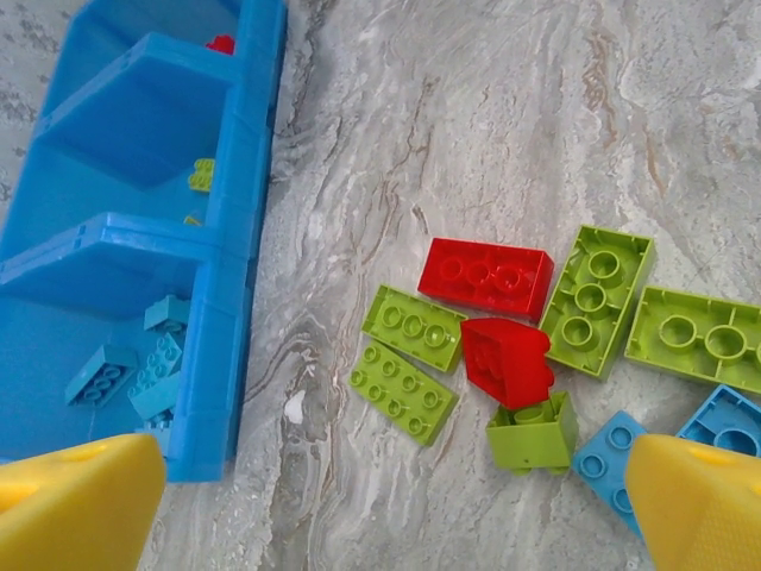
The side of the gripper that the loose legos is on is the right.
